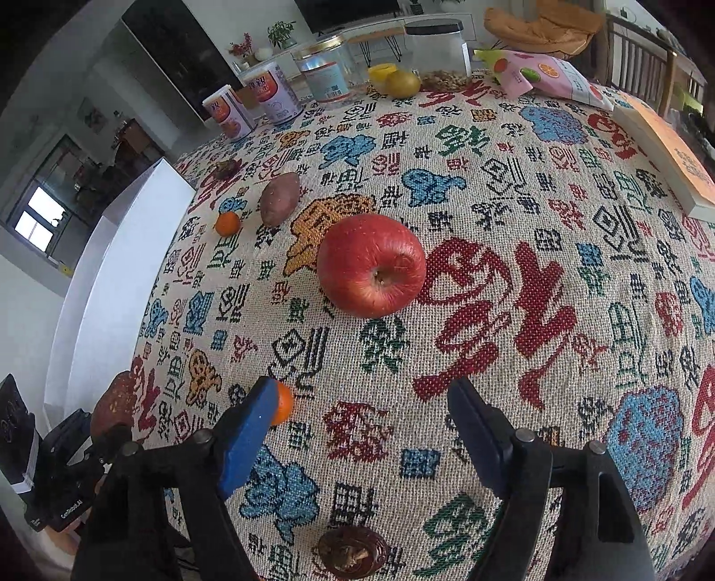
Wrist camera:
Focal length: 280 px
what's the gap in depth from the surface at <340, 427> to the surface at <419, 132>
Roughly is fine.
about 101 millimeters

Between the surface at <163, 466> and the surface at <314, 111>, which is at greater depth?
the surface at <314, 111>

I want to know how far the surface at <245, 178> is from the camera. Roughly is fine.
about 358 millimeters

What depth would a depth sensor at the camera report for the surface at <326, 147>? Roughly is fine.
about 316 millimeters

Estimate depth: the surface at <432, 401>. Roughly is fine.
about 163 millimeters

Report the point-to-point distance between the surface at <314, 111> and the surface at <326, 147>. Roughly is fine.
about 156 millimeters

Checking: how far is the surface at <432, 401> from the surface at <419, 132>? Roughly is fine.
about 294 millimeters

